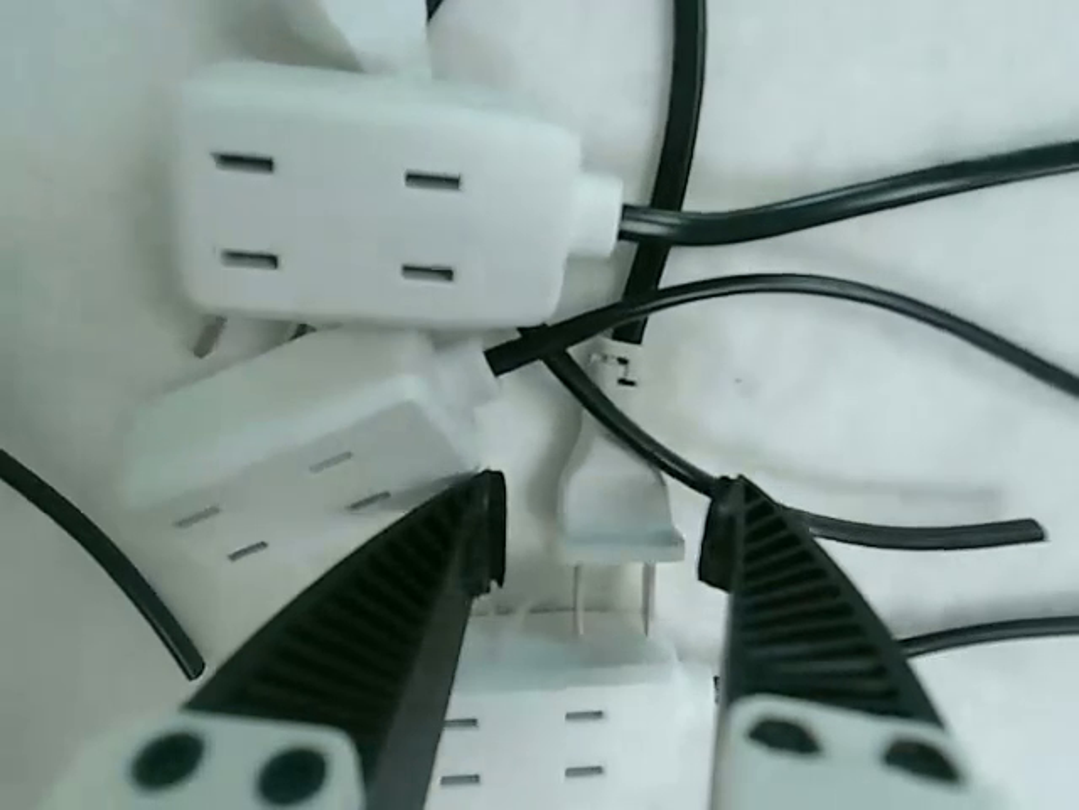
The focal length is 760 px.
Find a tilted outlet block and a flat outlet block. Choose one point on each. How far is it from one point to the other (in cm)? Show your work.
Tilted outlet block: pixel (305, 432), depth: about 10.7 cm
Flat outlet block: pixel (380, 203), depth: about 9.4 cm
Gap across the image: about 3.2 cm
Depth gap = 10.7 - 9.4 = 1.3 cm
Distance = sqrt(gap across the image^2 + depth gap^2) = sqrt(3.2^2 + 1.3^2) = 3.5 cm
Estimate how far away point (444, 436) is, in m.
0.114
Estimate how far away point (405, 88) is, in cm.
9.2
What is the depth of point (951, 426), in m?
0.136
